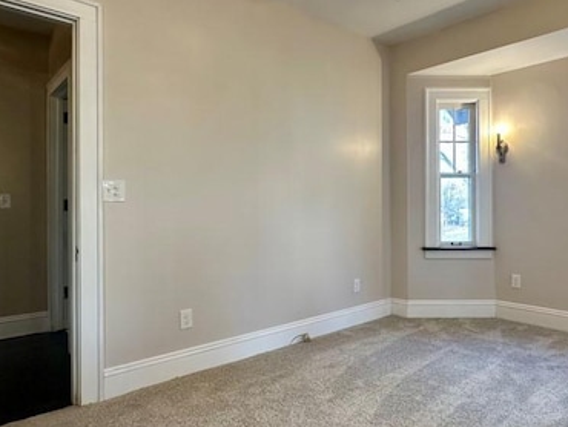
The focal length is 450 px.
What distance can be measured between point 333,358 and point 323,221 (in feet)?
3.88

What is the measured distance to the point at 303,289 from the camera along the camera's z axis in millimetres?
3759

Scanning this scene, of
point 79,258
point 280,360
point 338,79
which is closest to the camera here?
point 79,258

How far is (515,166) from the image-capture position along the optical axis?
13.1 feet

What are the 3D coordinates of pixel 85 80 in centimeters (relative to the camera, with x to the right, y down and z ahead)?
(-109, -75, 273)

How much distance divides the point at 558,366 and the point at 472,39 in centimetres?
267

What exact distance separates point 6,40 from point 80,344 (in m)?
3.00

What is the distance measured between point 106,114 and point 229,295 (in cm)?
142

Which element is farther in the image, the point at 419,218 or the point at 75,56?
the point at 419,218

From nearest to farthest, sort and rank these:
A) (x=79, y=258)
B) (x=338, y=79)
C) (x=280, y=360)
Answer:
(x=79, y=258)
(x=280, y=360)
(x=338, y=79)

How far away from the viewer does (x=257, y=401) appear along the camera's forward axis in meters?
2.60

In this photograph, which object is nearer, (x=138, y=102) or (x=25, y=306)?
(x=138, y=102)

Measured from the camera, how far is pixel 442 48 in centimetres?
389

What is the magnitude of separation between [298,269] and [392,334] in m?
0.98

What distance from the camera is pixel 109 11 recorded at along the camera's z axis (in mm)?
2814

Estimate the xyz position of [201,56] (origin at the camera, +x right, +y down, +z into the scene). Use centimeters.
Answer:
(-53, -107, 317)

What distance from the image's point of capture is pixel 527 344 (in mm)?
3283

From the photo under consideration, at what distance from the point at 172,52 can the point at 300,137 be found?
1.16 m

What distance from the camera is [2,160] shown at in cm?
432

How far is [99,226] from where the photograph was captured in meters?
2.77

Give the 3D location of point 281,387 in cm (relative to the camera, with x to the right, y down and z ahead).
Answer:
(1, 106, 278)

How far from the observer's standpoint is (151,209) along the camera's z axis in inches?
117

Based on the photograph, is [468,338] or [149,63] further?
[468,338]
